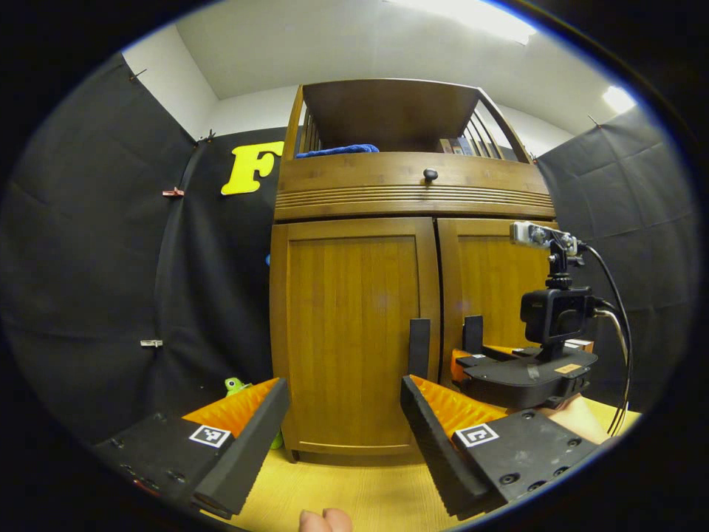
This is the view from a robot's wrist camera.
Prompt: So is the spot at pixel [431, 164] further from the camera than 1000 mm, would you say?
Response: No

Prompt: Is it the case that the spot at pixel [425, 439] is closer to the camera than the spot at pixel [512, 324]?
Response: Yes

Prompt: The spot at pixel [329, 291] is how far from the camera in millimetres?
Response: 383 mm

